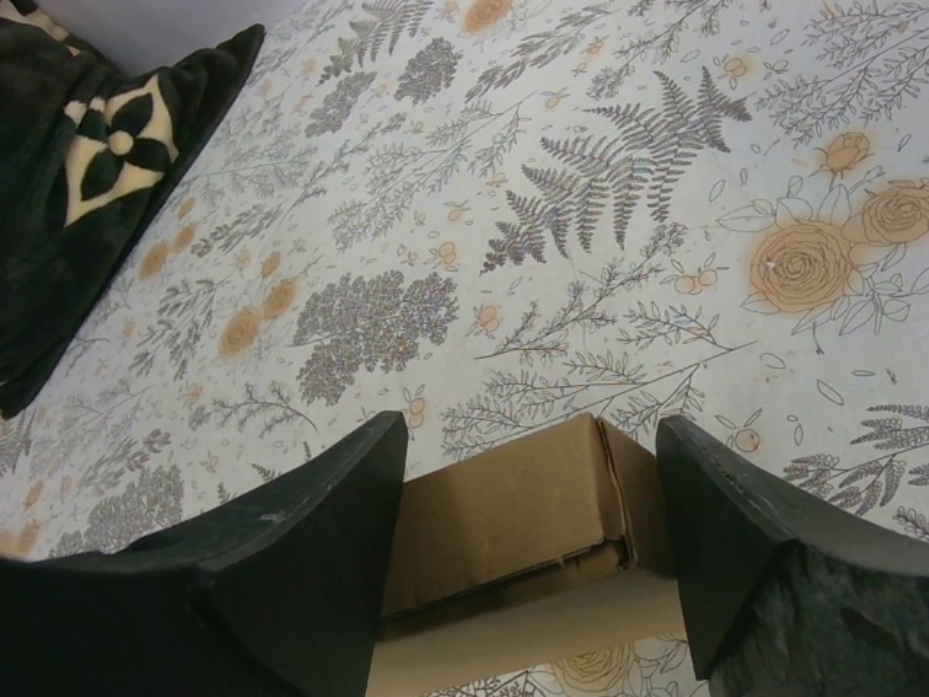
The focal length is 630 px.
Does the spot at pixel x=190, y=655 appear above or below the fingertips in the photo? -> below
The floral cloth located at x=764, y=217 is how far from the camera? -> 275 millimetres
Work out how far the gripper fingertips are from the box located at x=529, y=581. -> 35 millimetres
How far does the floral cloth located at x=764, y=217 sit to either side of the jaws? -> right by 100 millimetres
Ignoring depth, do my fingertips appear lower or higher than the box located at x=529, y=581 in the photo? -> higher
